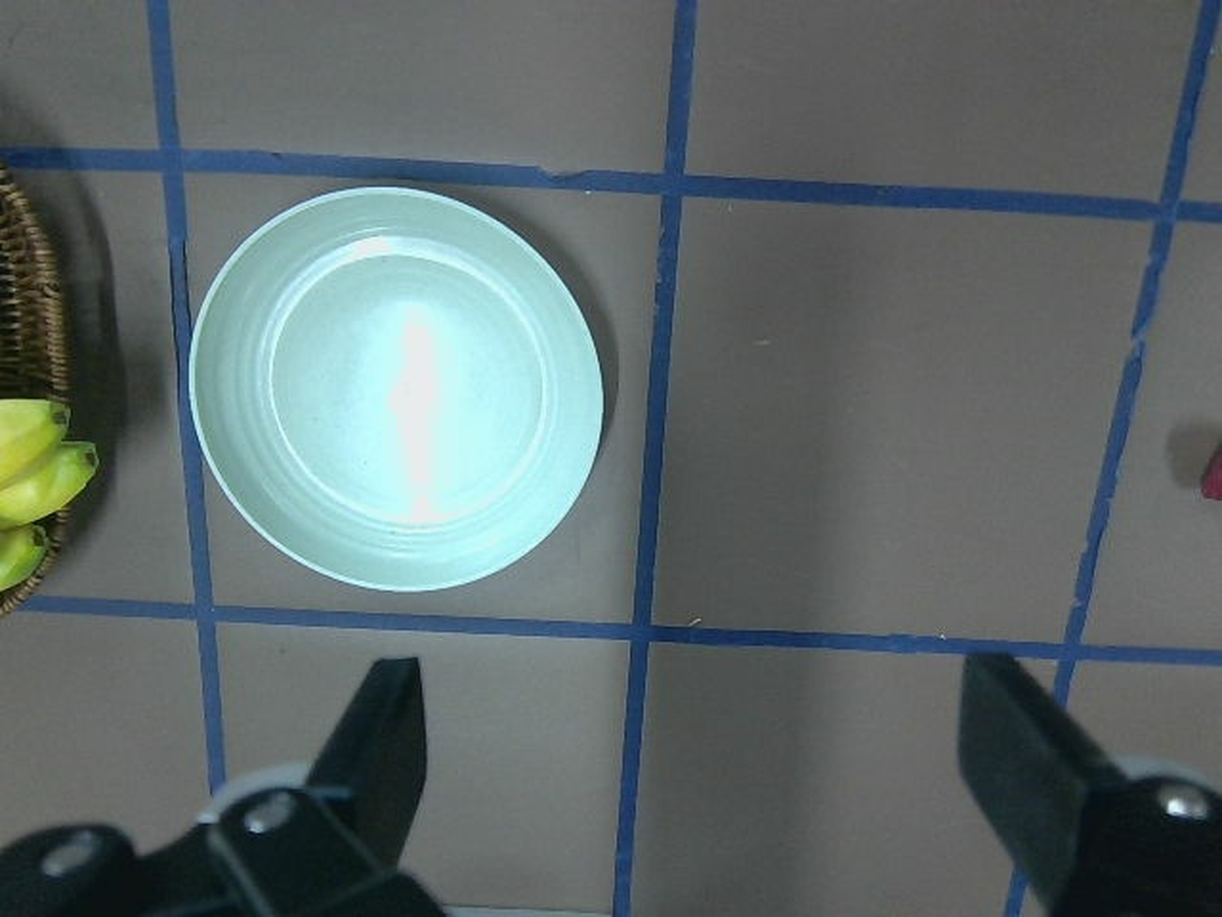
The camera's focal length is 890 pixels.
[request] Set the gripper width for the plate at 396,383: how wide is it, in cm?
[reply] 19.8 cm
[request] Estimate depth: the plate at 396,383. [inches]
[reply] 17.7 in
